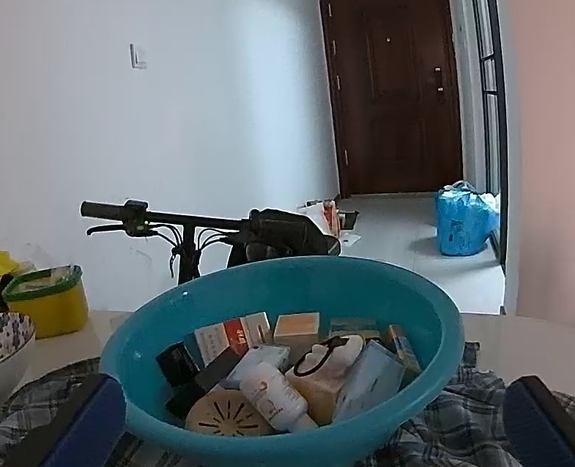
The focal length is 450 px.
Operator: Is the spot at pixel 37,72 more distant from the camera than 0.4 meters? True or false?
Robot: true
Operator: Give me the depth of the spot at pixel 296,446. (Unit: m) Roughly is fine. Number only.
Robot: 0.26
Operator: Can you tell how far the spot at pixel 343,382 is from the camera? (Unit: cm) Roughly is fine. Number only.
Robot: 37
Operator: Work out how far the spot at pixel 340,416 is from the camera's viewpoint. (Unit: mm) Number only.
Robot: 341
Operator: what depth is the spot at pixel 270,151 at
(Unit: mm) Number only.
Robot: 2660
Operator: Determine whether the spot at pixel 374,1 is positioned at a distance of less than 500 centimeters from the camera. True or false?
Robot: true
